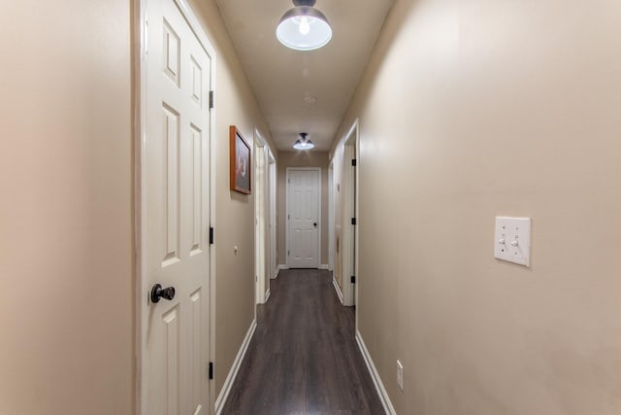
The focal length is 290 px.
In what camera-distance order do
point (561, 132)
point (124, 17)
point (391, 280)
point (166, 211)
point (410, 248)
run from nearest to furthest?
point (561, 132), point (124, 17), point (166, 211), point (410, 248), point (391, 280)

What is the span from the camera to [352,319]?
3305 mm

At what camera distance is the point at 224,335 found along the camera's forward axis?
1.91 metres

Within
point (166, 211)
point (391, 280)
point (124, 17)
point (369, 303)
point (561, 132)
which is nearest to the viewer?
point (561, 132)

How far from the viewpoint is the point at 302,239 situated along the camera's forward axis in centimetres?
592

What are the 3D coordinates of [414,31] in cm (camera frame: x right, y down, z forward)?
(51, -86, 140)

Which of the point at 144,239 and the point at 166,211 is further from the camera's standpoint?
the point at 166,211

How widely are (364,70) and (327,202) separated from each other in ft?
11.8

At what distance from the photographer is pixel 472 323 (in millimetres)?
919

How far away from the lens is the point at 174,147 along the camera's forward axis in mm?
1190

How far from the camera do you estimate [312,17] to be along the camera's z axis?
4.98 feet

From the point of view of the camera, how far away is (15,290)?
1.74 ft

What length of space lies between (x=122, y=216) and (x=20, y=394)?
45cm

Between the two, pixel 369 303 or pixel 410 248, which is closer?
pixel 410 248

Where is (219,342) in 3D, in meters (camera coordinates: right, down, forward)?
(-0.57, 0.84, 1.79)

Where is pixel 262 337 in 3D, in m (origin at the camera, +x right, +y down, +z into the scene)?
(-0.47, 1.26, 2.79)

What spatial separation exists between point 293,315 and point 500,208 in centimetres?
298

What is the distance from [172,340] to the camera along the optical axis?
3.86 feet

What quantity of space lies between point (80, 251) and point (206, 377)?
119 cm

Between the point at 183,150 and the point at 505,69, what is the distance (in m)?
1.20

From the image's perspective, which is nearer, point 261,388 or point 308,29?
point 308,29

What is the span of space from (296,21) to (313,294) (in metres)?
3.46

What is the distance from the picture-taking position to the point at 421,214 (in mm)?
1328
